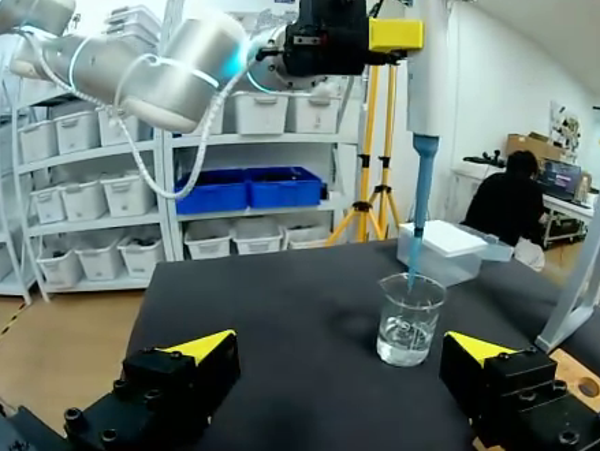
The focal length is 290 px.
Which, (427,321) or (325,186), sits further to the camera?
(325,186)

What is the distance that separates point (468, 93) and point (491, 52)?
0.692 meters

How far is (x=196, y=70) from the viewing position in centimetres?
31.9

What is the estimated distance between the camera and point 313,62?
9.81 inches

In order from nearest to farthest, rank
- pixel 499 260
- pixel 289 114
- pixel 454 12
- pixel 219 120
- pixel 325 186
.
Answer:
pixel 499 260, pixel 219 120, pixel 289 114, pixel 325 186, pixel 454 12

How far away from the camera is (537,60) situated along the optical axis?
7.634 ft

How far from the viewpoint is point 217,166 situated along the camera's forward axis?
2.061 m

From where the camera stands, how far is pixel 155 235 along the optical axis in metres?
1.795

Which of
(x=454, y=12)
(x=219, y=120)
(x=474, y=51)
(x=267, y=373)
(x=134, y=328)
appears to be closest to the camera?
(x=267, y=373)

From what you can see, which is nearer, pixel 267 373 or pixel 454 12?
pixel 267 373

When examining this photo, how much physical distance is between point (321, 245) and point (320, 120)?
781 mm

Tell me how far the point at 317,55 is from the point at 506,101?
3.395 meters

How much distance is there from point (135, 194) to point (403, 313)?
5.337 feet

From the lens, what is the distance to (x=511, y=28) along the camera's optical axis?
2.124 meters

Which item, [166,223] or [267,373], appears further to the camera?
[166,223]

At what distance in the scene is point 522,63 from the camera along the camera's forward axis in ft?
7.560

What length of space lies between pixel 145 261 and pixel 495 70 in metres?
3.664

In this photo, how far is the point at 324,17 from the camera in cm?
22.5

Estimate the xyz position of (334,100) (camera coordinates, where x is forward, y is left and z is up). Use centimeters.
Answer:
(155.4, -18.0, 72.5)

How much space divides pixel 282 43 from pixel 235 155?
72.98 inches

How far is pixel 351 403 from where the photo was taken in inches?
8.61

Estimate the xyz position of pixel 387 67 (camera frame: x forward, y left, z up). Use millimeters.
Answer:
(2024, -668, 1299)

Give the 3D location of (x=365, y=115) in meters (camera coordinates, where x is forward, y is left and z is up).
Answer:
(1.553, -0.363, 0.640)
